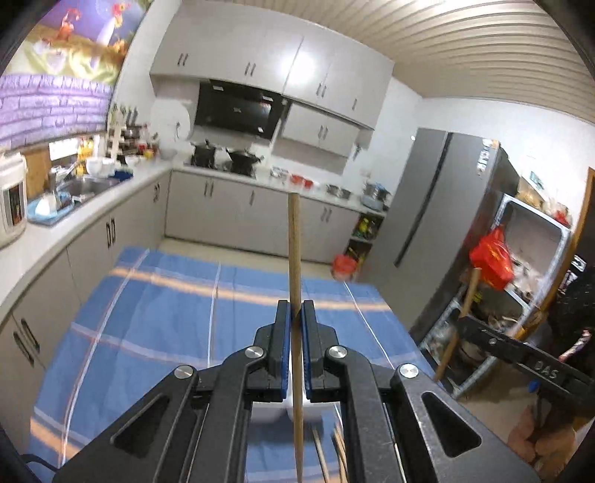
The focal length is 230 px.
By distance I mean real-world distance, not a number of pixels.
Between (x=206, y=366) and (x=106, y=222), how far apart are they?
3.029 ft

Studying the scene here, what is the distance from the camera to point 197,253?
78.87 inches

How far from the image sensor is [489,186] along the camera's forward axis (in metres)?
1.050

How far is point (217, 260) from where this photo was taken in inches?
79.49

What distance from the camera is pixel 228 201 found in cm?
203.1

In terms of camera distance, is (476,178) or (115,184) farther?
(476,178)

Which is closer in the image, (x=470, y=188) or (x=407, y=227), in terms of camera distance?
(x=470, y=188)

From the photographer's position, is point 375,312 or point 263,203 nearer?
point 375,312

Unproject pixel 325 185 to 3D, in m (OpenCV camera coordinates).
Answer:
(0.352, -0.744, 2.650)

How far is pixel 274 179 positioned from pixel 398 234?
53.52 inches

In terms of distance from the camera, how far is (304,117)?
2047 millimetres

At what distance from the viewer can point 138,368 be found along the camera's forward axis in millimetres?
269

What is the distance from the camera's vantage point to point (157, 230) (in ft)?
5.766

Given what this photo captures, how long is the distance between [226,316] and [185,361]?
148 mm

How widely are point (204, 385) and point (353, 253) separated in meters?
2.699

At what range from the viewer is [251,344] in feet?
1.359

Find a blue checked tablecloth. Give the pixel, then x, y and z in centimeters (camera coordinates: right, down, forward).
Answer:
(167,308), at (-26.8, 12.7, 41.2)

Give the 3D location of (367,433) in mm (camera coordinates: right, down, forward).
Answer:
(19, 49, 43)
